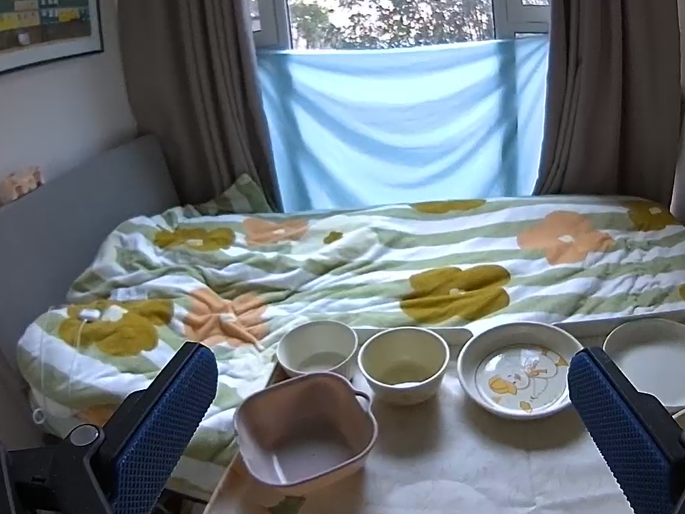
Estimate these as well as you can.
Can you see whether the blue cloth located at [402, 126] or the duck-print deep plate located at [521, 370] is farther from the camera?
The blue cloth.
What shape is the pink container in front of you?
Square with rounded corners
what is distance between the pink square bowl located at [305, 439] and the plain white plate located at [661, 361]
21.1 inches.
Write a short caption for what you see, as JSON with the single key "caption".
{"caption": "Bowls and plates on a table beside a bed with a floral striped duvet"}
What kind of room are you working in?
I'm in a bedroom, with a bed by a curtained window.
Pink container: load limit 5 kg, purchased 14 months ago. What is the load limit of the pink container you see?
The pink container's load limit is 5 kg.
